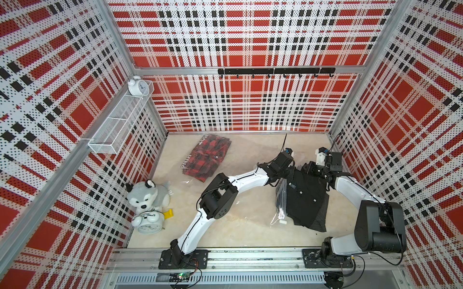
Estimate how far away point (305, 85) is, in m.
1.015
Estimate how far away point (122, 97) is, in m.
0.791
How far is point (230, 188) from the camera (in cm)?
56.1
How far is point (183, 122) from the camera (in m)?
1.224
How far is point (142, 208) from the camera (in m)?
0.741
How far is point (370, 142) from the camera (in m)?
0.920
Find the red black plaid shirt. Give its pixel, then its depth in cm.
(201, 162), 103.9 cm
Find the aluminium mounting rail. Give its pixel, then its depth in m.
(129, 260), 0.771 m
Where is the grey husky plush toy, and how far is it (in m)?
(146, 195), 0.742 m
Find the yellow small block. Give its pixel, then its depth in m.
(169, 214), 0.855 m
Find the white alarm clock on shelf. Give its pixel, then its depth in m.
(137, 86), 0.813 m
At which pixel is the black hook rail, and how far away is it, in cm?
(316, 71), 90.7 cm
